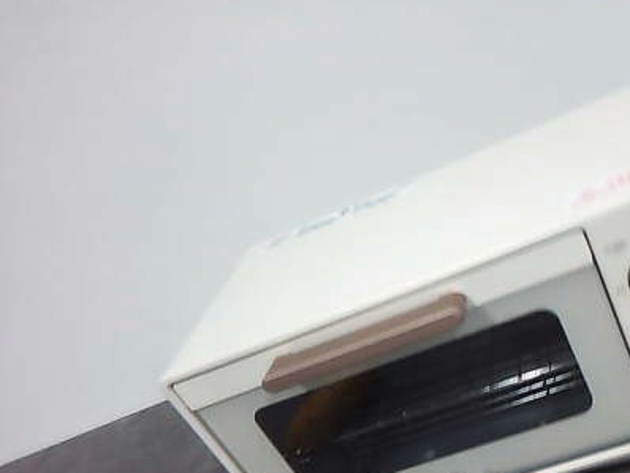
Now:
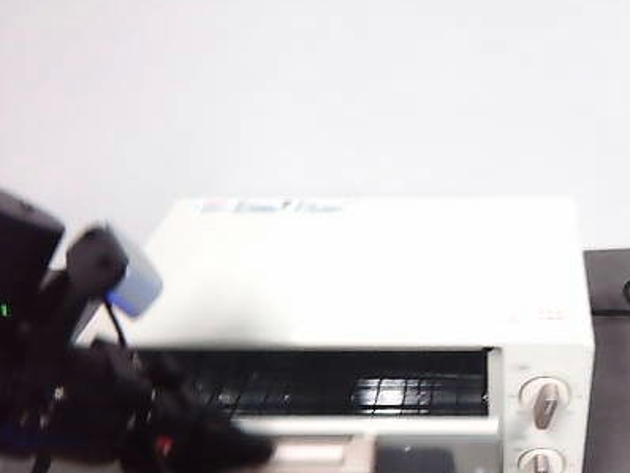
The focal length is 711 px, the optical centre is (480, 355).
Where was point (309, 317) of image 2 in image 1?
[372, 281]
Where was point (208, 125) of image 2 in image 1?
[277, 198]
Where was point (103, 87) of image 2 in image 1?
[178, 196]
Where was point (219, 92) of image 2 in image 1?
[276, 161]
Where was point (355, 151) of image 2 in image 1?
[417, 170]
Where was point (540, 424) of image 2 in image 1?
out of view
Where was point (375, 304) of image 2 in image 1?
[438, 246]
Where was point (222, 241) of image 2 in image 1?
[286, 260]
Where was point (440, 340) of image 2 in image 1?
[512, 247]
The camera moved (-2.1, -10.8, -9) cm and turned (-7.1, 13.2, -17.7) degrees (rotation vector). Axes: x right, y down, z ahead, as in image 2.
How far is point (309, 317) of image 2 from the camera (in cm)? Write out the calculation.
Match in image 1: (372, 281)
Lens distortion: small
Corrected for the turn = (372, 281) rotated by (7.1, -13.2, 17.7) degrees = (238, 125)
Parallax in y = 125 - 317 = -192 px
Pixels from centre = 125 - 355 = -230 px
Depth = (focal length * move down - pixels from centre * move ahead) / parallax = (711 * (-10.8) - (-230) * (-9)) / (-192) = (-7678.8 - 2070) / (-192) = -9748.8 / (-192) = 50.8 cm
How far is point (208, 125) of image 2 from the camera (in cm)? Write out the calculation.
Match in image 1: (277, 198)
Lens distortion: small
Corrected for the turn = (277, 198) rotated by (7.1, -13.2, 17.7) degrees = (156, -6)
Parallax in y = -6 - 125 = -131 px
Pixels from centre = -6 - 355 = -361 px
Depth = (focal length * move down - pixels from centre * move ahead) / parallax = (711 * (-10.8) - (-361) * (-9)) / (-131) = (-7678.8 - 3249) / (-131) = -10927.8 / (-131) = 83.4 cm
